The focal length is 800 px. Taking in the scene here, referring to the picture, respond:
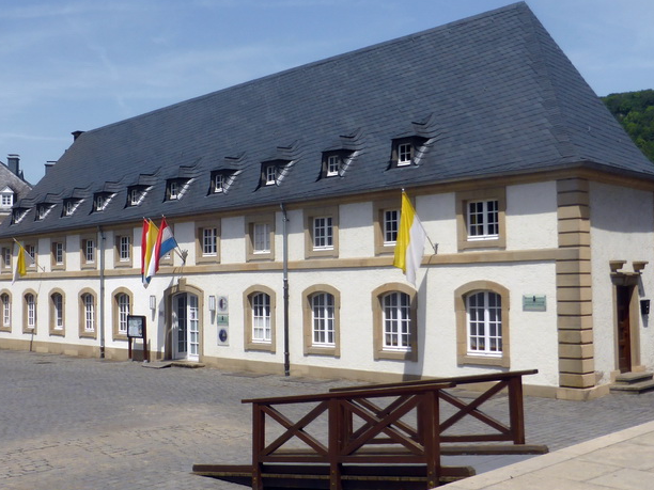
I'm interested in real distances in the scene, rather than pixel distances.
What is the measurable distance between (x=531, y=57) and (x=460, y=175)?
4.49m

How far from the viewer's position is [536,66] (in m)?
21.5

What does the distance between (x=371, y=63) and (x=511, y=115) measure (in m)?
7.70

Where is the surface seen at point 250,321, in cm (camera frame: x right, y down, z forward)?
(-248, 249, 2585)

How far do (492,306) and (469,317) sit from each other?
68 centimetres

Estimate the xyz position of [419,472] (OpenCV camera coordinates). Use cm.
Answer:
(109, 270, 954)

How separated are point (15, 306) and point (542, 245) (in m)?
28.4

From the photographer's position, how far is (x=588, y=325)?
18.2 metres

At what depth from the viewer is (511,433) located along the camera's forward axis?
420 inches

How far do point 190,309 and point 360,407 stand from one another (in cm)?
1863

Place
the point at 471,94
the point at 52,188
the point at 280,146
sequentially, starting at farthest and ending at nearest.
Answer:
the point at 52,188 > the point at 280,146 > the point at 471,94

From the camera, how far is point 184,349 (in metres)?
29.0

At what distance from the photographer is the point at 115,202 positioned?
1306 inches

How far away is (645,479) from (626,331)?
1294 cm

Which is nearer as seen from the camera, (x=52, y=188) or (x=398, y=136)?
(x=398, y=136)

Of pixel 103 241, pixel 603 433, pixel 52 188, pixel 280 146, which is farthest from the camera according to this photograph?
pixel 52 188

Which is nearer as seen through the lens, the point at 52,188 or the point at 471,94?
the point at 471,94

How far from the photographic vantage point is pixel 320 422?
1459 centimetres

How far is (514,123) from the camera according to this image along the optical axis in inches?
798

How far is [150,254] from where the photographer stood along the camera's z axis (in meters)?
28.4

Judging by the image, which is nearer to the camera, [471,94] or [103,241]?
[471,94]

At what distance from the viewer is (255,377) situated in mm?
24004

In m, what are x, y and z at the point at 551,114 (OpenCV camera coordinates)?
(5.51, -3.20, 19.79)
